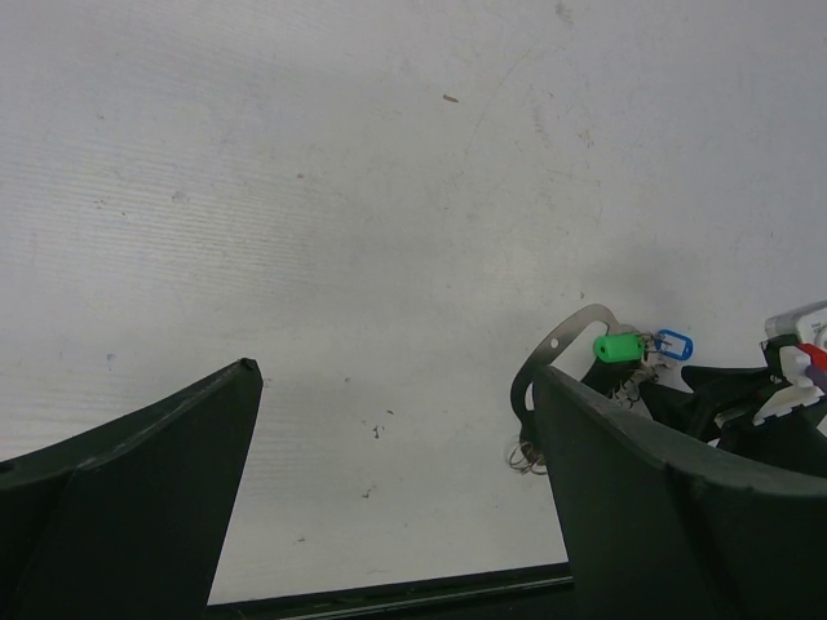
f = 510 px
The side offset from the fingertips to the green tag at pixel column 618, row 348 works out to 175 millimetres right.
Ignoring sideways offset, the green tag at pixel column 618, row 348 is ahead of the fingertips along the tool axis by 167 millimetres.
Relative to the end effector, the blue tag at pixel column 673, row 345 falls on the right.
